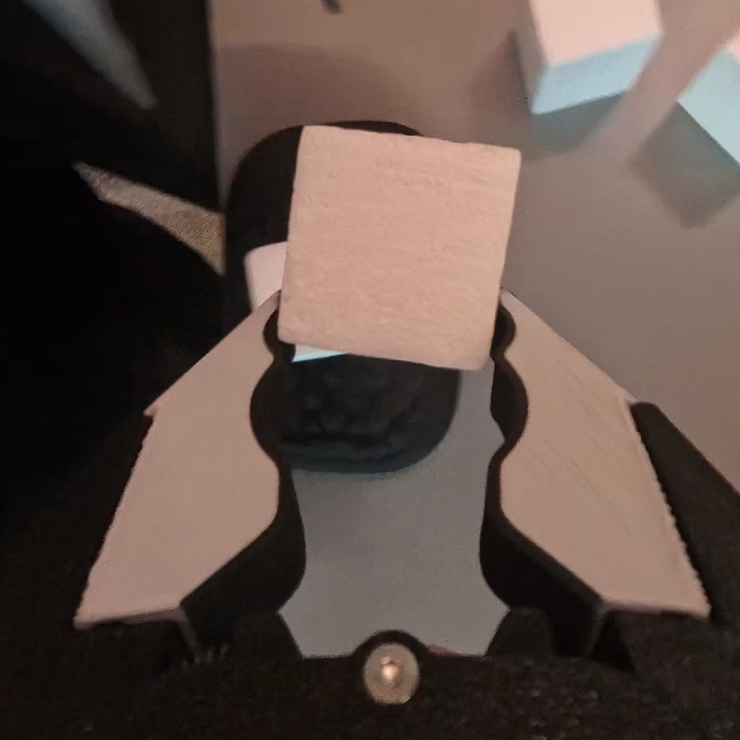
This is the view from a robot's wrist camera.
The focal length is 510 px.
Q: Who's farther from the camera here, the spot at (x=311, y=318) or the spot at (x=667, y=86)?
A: The spot at (x=667, y=86)
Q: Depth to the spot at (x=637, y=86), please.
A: 9.7 inches
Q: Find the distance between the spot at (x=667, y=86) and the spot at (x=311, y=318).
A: 9.7 inches
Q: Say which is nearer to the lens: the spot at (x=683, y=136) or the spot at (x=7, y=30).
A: The spot at (x=7, y=30)
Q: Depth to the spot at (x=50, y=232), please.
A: 9.7 inches
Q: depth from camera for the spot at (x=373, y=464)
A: 10.4 inches
